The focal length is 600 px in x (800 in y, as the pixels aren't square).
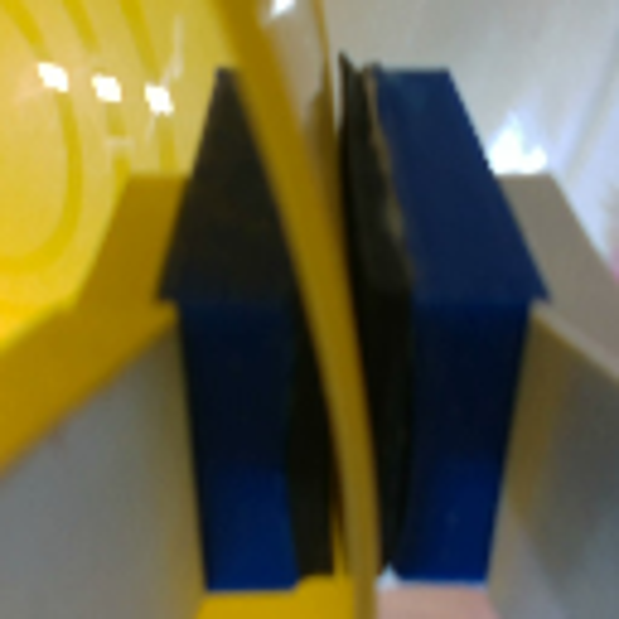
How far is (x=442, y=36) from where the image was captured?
206 millimetres

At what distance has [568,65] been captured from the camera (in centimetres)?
20.6

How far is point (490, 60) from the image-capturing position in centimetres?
20.7

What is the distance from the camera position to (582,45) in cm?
20.3
